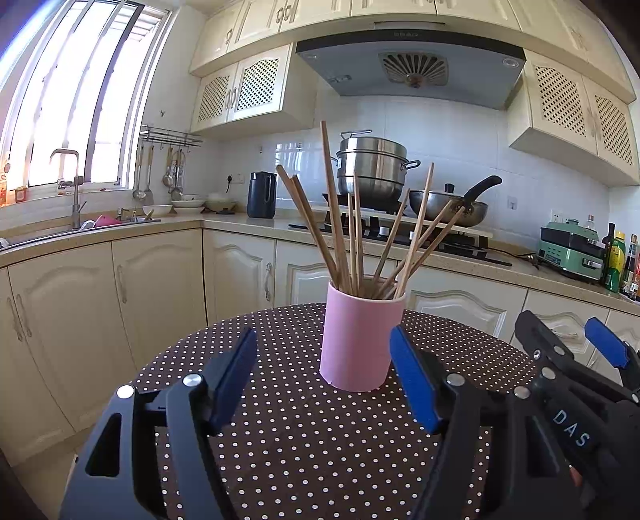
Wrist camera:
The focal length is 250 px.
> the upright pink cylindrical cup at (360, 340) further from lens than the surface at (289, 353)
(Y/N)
N
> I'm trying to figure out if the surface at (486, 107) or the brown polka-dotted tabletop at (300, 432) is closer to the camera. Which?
That's the brown polka-dotted tabletop at (300, 432).
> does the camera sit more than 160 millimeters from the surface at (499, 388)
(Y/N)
Y
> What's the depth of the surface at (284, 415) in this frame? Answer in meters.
The depth is 0.199 meters.
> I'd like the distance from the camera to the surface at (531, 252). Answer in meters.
Looks like 0.901 meters.
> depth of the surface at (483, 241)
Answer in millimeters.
I'd say 800 millimeters.
